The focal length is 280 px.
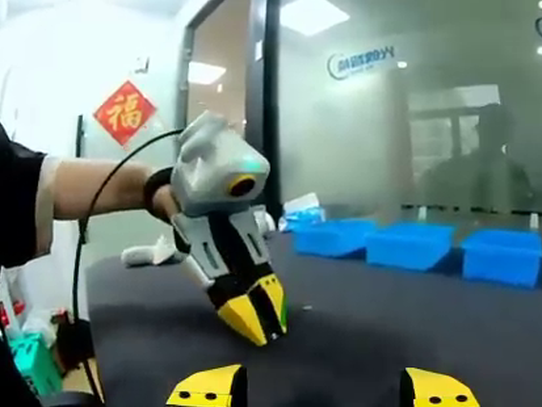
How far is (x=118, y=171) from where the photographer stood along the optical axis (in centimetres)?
27.8

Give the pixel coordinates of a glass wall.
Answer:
(411, 166)

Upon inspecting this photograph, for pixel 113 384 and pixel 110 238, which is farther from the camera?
pixel 110 238

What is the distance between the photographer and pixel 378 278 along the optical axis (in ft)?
1.17

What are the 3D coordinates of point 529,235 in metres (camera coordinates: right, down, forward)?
(0.432, 0.039, 0.317)

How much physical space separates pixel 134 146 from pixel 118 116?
0.24 m

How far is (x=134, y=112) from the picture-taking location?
1.64 metres

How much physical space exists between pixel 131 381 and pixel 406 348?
223mm

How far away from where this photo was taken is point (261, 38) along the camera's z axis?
1056mm

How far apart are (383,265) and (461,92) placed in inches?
18.55

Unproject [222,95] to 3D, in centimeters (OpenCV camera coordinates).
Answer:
(-29.9, -62.6, 151.6)

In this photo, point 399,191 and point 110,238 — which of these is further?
point 110,238

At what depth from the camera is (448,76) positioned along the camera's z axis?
0.53 meters

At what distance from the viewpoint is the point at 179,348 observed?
8.61 inches

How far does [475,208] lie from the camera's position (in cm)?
51.2

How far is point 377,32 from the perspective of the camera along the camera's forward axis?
679 millimetres

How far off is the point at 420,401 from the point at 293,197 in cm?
97.0

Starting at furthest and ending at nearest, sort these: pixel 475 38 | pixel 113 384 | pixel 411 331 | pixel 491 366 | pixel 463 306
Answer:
1. pixel 475 38
2. pixel 463 306
3. pixel 411 331
4. pixel 113 384
5. pixel 491 366
